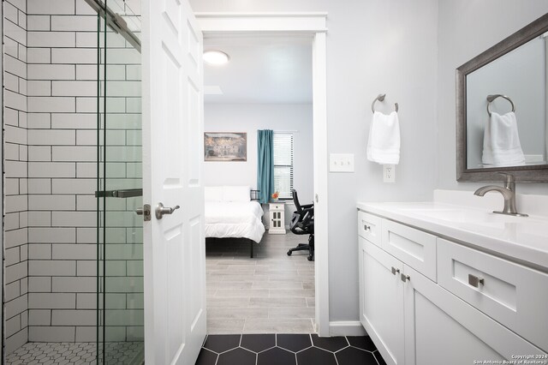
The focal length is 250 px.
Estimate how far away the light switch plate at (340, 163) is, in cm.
166.2
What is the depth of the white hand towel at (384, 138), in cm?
158.3
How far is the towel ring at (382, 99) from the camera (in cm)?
164.6
